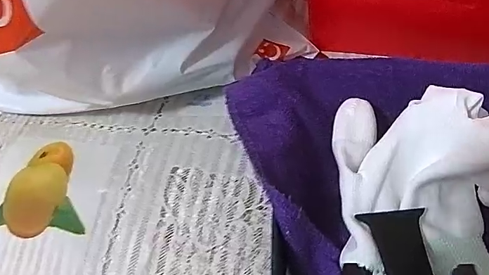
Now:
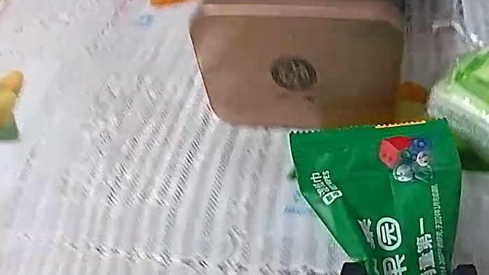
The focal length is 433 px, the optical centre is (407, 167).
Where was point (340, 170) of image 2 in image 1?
out of view
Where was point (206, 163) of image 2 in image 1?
out of view
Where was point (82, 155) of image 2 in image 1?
out of view
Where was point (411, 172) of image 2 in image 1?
out of view
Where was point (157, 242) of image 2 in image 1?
out of view
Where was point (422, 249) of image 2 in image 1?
out of view
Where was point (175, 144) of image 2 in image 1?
out of view
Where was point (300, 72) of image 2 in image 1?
out of view
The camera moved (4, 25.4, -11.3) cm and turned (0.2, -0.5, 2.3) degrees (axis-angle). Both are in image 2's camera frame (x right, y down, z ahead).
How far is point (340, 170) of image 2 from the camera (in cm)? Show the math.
Match in image 1: out of view, so can't triangulate
Depth by eye ≈ 13.2 cm
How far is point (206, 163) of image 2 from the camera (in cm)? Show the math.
Match in image 1: out of view, so can't triangulate
Depth by eye ≈ 16.7 cm
